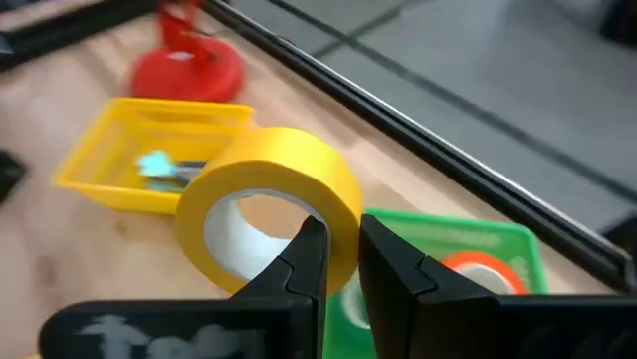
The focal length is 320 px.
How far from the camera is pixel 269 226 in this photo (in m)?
0.31

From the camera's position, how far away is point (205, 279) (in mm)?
280

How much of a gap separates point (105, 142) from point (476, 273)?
0.36 metres

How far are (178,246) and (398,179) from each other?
225 mm

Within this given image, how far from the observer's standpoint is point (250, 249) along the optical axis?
0.433 ft

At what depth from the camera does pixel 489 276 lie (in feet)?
0.74

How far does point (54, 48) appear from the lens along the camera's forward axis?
0.49m

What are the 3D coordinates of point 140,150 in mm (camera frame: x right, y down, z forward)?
(-199, -32, 365)

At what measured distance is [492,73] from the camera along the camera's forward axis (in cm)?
178.2

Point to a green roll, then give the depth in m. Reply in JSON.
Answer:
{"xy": [353, 303], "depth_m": 0.247}

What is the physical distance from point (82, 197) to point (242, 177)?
1.065 feet

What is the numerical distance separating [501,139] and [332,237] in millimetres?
1649

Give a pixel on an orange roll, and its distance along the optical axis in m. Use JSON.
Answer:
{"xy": [480, 269], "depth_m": 0.227}

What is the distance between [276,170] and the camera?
93 millimetres

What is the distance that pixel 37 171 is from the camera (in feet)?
1.17

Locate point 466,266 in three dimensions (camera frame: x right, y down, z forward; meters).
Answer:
(0.106, 0.063, 0.230)

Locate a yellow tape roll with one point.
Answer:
[271, 202]

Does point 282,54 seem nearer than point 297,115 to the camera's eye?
No

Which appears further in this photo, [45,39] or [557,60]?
[557,60]
